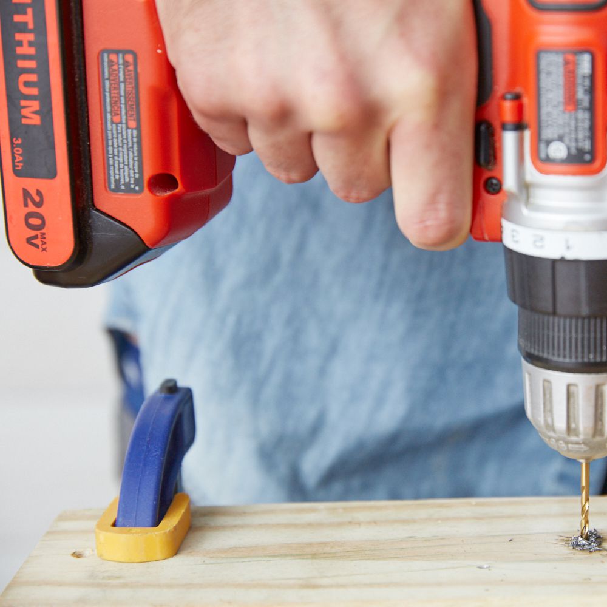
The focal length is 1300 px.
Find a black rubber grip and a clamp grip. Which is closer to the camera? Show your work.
Black rubber grip: pixel (584, 340), depth ≈ 37.8 cm
Clamp grip: pixel (151, 483), depth ≈ 42.3 cm
Compare the depths: 37.8 < 42.3
Closer to the camera: black rubber grip
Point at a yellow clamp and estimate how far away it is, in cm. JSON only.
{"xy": [143, 535], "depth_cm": 41.7}
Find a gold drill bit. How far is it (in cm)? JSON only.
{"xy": [584, 499], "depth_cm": 42.5}
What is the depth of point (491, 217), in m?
0.401
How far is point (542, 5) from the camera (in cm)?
36.3
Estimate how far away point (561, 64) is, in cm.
36.5
